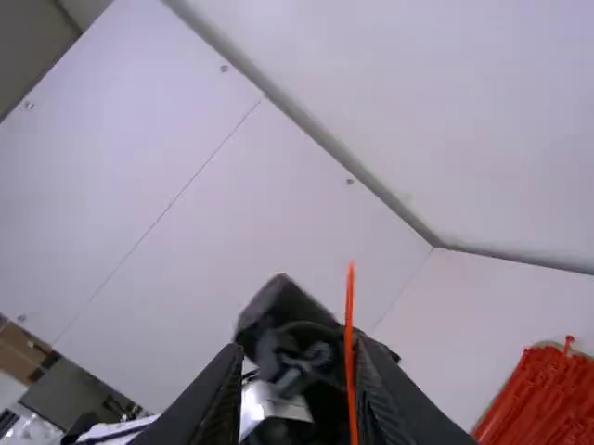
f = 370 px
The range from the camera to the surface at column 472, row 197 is 69 cm.
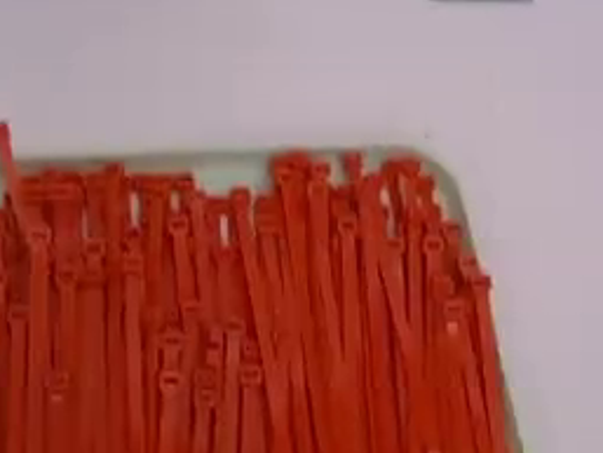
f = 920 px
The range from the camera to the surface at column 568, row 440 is 41 cm.
